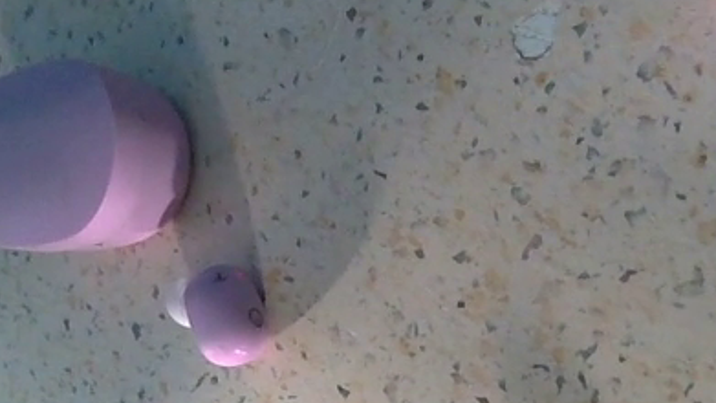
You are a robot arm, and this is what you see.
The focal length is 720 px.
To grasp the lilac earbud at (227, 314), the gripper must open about 1.6 cm.
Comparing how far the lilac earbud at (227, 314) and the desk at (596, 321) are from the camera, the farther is the lilac earbud.
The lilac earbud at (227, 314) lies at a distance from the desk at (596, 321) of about 7.3 cm.
